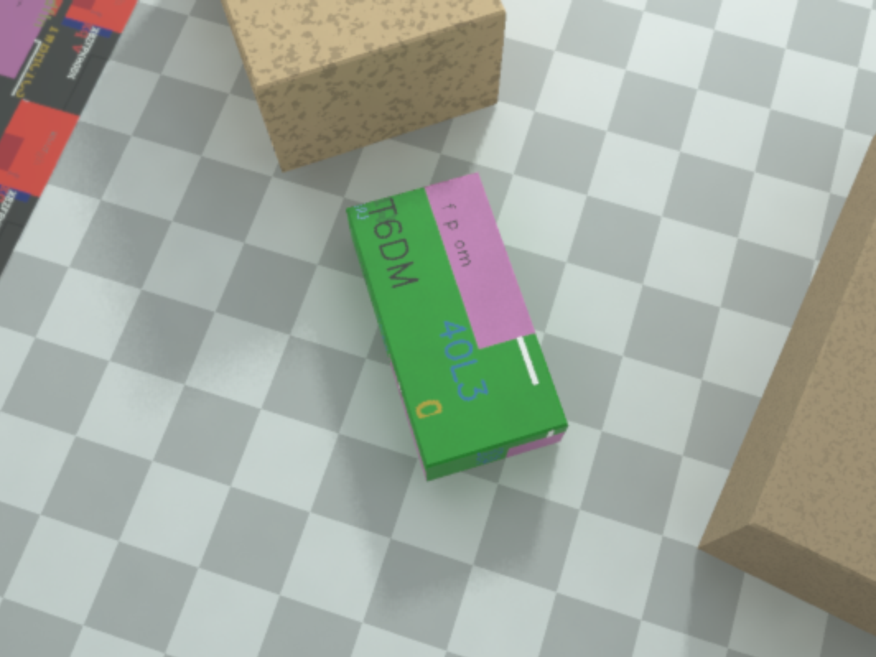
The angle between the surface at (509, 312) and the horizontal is 0°.
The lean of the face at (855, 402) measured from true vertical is 90°.
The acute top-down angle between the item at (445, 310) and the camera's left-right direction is 73°.
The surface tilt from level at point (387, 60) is 90°.
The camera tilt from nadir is 21°.
